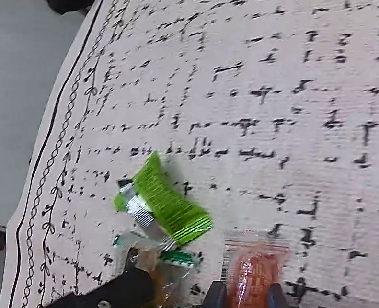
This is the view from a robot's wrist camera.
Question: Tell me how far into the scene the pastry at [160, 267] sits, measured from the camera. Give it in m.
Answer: 0.192

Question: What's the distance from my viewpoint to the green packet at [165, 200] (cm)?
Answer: 20.1

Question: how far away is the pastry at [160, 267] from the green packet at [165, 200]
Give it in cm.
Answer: 3.8

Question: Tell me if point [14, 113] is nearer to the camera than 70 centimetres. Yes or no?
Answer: No

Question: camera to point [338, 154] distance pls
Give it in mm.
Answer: 159

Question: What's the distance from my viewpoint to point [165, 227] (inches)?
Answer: 7.9

